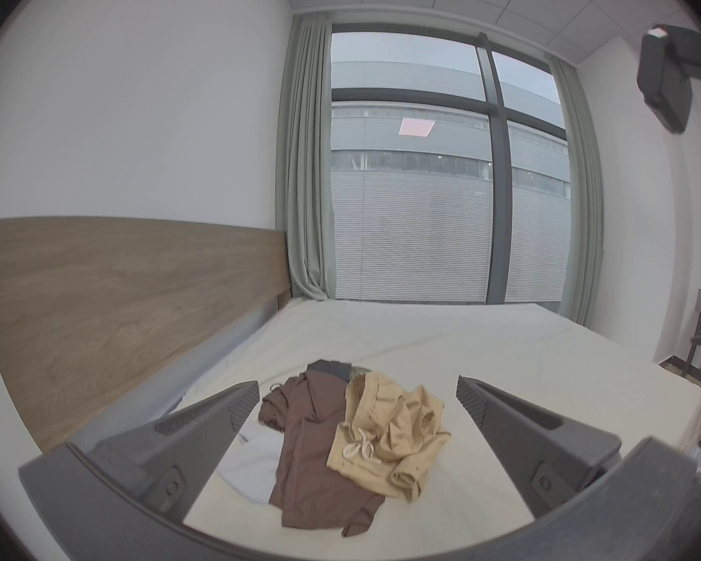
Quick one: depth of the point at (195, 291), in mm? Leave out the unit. 588
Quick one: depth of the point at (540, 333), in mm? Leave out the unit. 885
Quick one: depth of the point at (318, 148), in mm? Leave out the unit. 1262
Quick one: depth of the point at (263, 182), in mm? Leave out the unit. 1134
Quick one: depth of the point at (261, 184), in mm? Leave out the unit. 1114
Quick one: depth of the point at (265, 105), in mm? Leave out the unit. 1028
